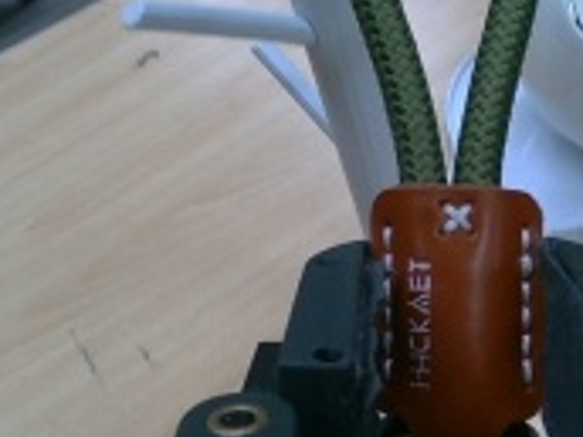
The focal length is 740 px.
**Find the distance between the spot at [442, 215] and the camera.**
I'd estimate 9.4 centimeters.

**how far away is the brown leather tag near [455, 303] from the camera in this shot**
That's 9.2 centimeters.

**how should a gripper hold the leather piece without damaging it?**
squeeze gently from both sides

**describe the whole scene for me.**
a brown leather piece with white stitching sits between dark gripper parts, with green braided cord coming out of its top. behind it is a white object with thin rods sticking out, and other white items are at the right. everything is over a light wood-look surface with a few dark marks.

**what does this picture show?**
a close-up of a stitched brown leather tag on a green braided cord, held by a dark gripper above a pale wooden-looking table with white objects behind.

